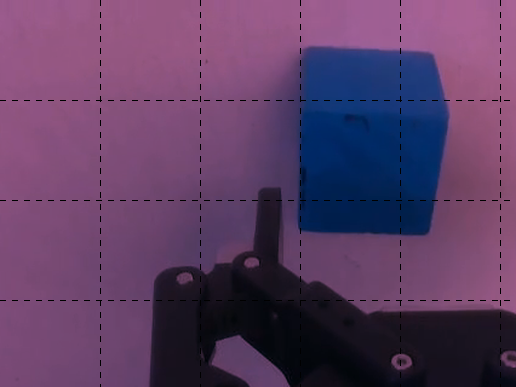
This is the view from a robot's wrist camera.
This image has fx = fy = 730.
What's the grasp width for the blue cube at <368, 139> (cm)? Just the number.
4.8
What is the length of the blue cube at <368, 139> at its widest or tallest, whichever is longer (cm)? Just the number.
6.8
